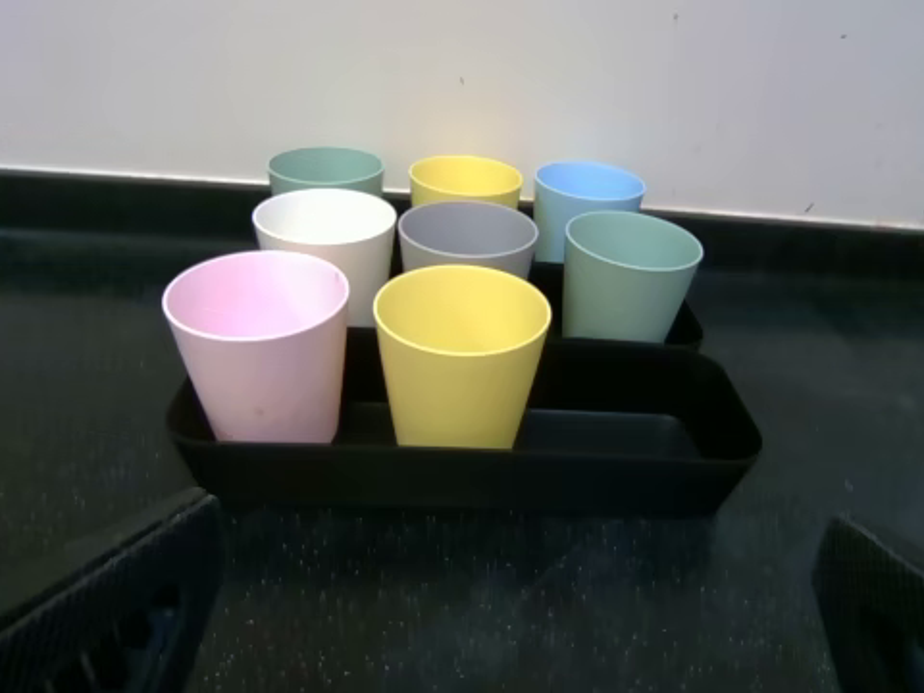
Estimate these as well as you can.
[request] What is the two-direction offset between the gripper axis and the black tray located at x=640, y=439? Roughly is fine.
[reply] right 3in / down 5in
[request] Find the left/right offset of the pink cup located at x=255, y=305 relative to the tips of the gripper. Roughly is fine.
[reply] left 5in
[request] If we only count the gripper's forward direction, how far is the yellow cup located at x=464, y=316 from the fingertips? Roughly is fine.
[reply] approx. 8in
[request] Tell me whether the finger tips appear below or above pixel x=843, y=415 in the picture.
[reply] below
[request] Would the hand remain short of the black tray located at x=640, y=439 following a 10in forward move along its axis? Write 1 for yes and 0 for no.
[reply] 0
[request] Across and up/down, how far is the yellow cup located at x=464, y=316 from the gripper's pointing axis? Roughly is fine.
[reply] left 1in / down 2in
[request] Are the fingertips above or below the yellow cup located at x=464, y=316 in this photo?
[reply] below
